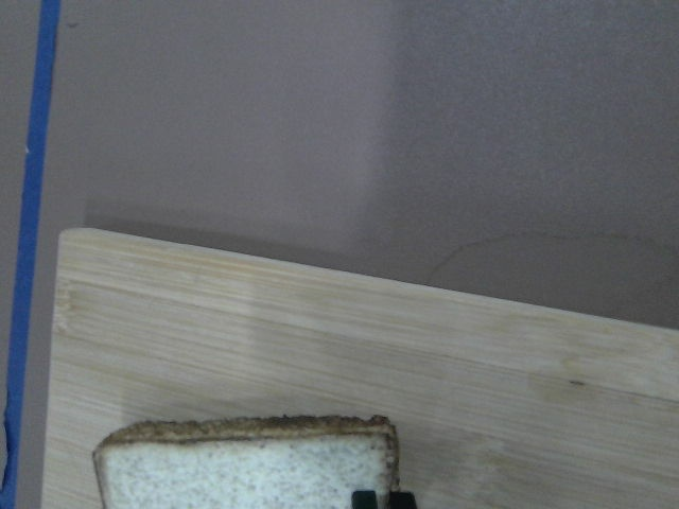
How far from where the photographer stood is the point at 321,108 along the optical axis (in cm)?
18.0

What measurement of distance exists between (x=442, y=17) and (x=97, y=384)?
0.188m

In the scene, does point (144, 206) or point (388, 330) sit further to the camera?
point (144, 206)

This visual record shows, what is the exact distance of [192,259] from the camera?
0.180m

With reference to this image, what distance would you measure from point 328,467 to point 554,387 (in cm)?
7.4

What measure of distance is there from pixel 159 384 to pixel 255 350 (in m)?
0.042

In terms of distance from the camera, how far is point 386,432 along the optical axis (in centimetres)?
15.3

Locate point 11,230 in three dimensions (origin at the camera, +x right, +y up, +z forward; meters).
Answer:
(-0.148, 0.010, 0.219)

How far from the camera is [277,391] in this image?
0.174 meters

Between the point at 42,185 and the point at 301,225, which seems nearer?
the point at 301,225

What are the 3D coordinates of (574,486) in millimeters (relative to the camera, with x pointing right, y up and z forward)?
(72, -72, 151)

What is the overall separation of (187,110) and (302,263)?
0.250ft

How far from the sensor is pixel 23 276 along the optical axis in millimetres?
219

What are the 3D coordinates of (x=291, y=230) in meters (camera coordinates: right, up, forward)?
(-0.019, 0.008, 0.186)

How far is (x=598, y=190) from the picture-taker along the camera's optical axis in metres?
0.160

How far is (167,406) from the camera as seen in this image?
18.6 centimetres

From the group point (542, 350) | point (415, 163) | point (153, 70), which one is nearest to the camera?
point (542, 350)

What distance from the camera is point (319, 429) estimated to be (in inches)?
6.14

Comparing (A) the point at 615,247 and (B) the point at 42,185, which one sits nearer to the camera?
(A) the point at 615,247

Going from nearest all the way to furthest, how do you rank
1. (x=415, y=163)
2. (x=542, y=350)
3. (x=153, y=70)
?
(x=542, y=350) → (x=415, y=163) → (x=153, y=70)

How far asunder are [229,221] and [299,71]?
0.205 ft

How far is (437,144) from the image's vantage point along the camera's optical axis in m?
0.171

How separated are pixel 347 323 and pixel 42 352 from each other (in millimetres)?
147
